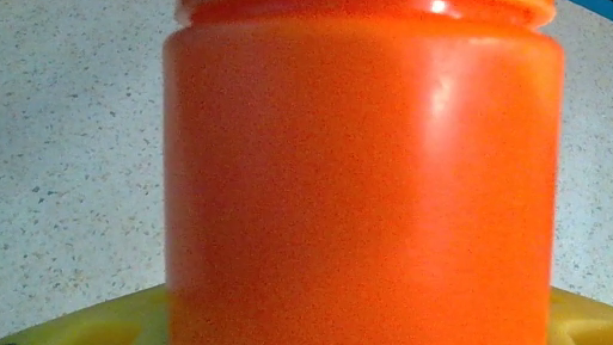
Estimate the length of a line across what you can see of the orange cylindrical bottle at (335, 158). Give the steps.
True size ~ 4.7 cm
Edge pixels: (165, 159), (556, 158)
Size in the image = sqrt((556 - 165)**2 + (159 - 158)**2) = 391 px
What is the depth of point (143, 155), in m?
0.32
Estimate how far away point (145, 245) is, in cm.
28.8
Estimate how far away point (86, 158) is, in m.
0.31
